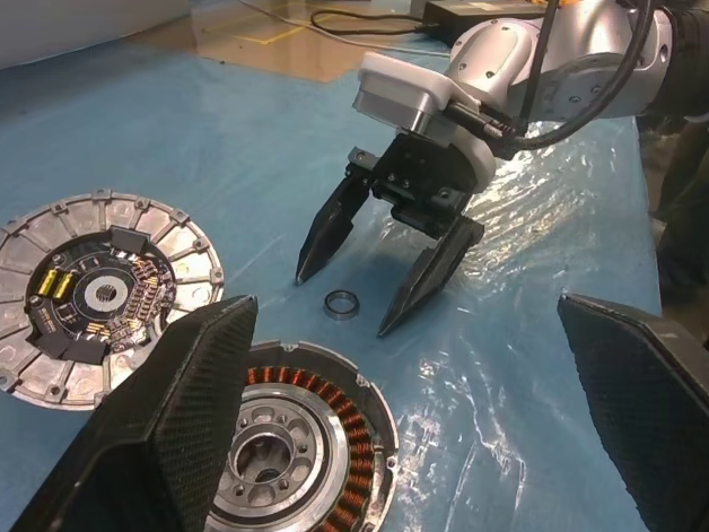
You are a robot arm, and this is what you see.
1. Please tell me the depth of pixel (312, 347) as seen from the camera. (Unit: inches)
Roughly 7.2 in.
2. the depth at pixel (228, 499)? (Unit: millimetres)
140 mm from the camera.
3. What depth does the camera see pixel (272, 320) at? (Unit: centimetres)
Around 24.1 cm.
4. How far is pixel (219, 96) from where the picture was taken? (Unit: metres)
0.491 m.
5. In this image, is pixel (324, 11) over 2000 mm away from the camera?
no
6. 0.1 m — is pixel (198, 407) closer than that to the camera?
yes
